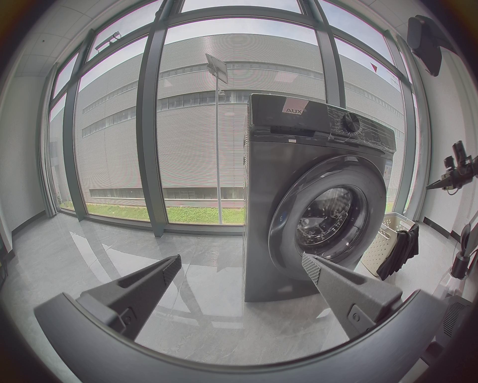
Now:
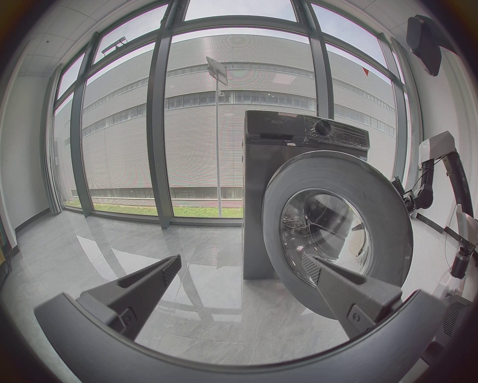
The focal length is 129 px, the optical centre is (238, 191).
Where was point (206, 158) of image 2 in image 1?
[205, 159]
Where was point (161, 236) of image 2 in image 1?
[155, 244]
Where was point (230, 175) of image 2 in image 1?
[230, 175]
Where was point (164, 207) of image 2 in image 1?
[157, 213]
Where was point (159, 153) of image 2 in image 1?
[151, 154]
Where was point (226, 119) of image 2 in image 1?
[227, 118]
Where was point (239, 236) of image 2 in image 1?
[240, 247]
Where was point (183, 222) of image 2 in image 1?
[179, 230]
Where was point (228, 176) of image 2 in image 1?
[228, 176]
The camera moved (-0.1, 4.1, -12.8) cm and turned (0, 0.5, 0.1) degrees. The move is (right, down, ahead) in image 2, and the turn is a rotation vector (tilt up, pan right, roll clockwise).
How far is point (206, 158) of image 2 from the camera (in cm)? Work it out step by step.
Same point in image 1: (205, 159)
Lens distortion: small
Without the rotation = (205, 159) rotated by (0, -0.5, -0.1) degrees = (204, 159)
Parallax in x = 204 - 206 = -2 px, too small to triangulate
Depth ≈ 109.7 cm
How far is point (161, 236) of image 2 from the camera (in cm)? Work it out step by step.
Same point in image 1: (155, 244)
Lens distortion: too large to triangulate
Depth ≈ 102.4 cm
